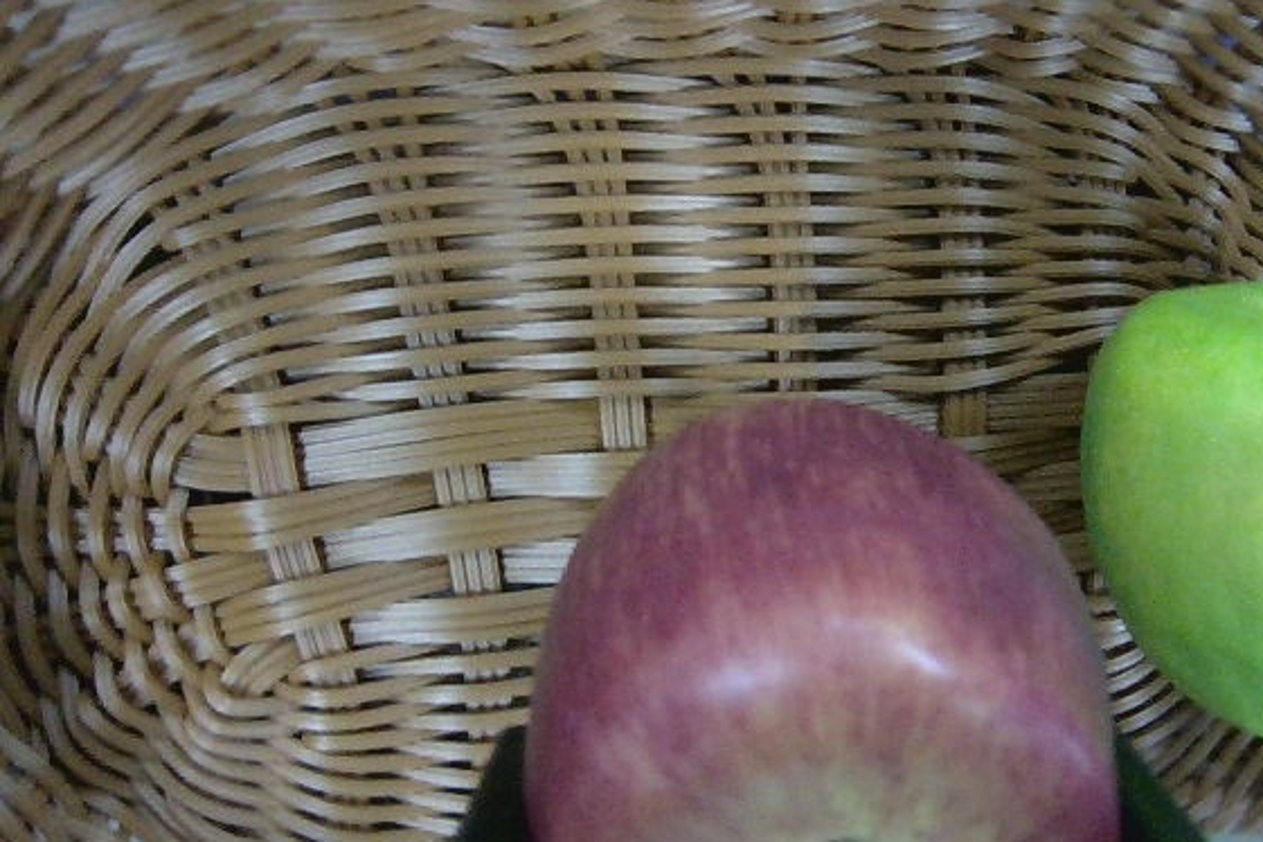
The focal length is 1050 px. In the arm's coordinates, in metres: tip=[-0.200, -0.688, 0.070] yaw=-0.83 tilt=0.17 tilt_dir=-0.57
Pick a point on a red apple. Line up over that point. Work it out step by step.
Red apple: pixel (818, 708)
Going straight down, the gripper lands at: (802, 764)
Gap right in the picture ≈ -0.008 m
Gap up in the picture ≈ 0.027 m
Picture right, in the arm's axes = (cos(yaw), sin(yaw)) = (cos(-0.83), sin(-0.83)) = (0.675, -0.738)
Picture up, in the arm's axes = (-sin(yaw), cos(yaw)) = (0.738, 0.675)
Move = gap right × picture right + gap up × picture up = -0.008 × (0.675, -0.738) + 0.027 × (0.738, 0.675) = (0.015, 0.024) m
Target = tip + move = (-0.200, -0.688) + (0.015, 0.024) = (-0.185, -0.664) m
Distance to move = √(0.015² + 0.024²) = 0.028 m
Lined up before moving (within 0.02 m)? 0.028 ≥ 0.02, so no
